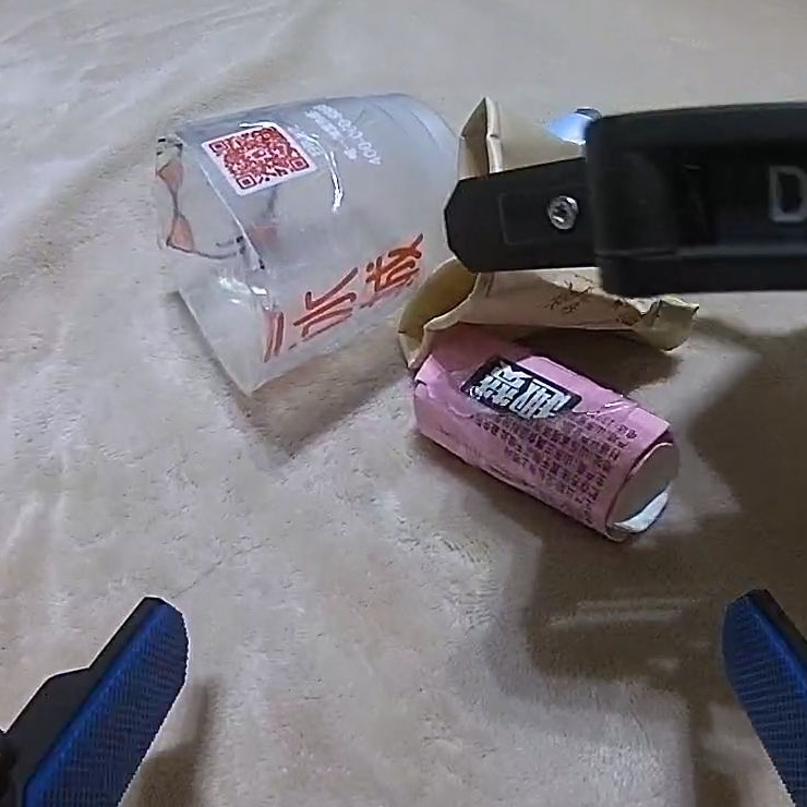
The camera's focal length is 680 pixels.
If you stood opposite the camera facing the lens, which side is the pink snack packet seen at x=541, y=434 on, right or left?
Left.
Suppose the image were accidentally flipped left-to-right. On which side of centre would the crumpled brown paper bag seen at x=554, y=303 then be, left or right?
Left.
